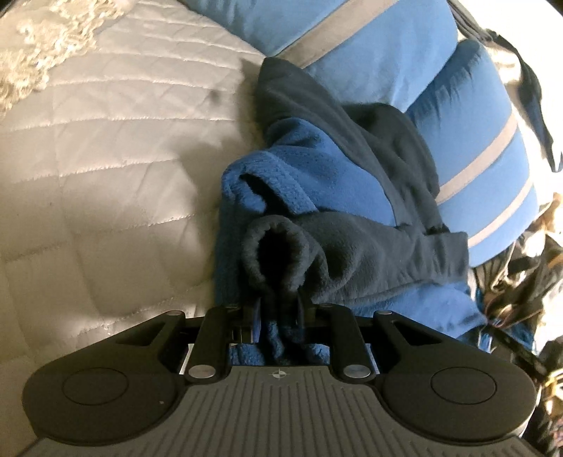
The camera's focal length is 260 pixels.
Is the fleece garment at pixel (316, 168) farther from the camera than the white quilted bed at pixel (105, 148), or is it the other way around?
fleece garment
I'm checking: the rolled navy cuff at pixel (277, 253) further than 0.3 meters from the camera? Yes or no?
no
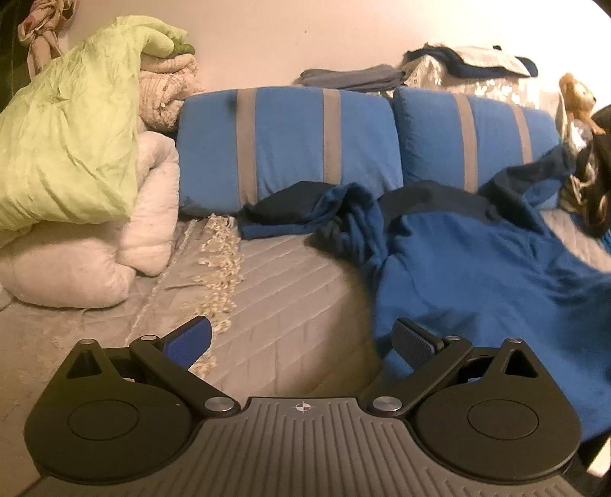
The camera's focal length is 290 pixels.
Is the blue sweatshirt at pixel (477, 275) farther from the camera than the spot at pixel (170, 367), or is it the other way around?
blue sweatshirt at pixel (477, 275)
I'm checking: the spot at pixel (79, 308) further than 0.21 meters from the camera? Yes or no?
yes
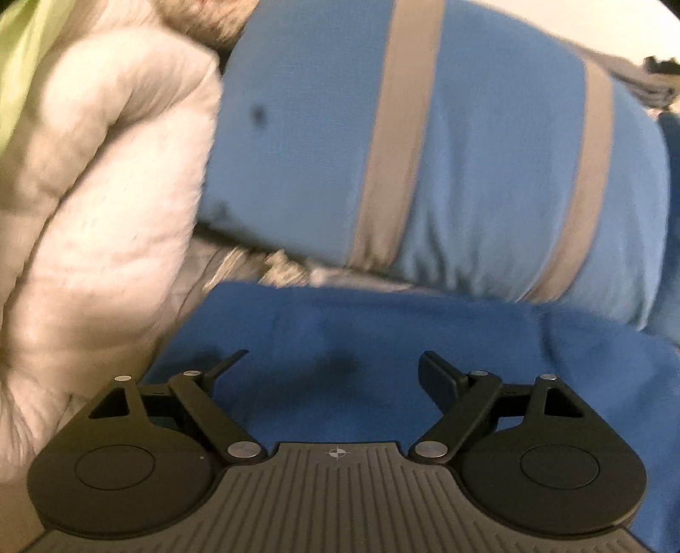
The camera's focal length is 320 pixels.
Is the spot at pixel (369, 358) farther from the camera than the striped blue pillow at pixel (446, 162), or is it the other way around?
striped blue pillow at pixel (446, 162)
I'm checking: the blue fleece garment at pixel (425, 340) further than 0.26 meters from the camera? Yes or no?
no
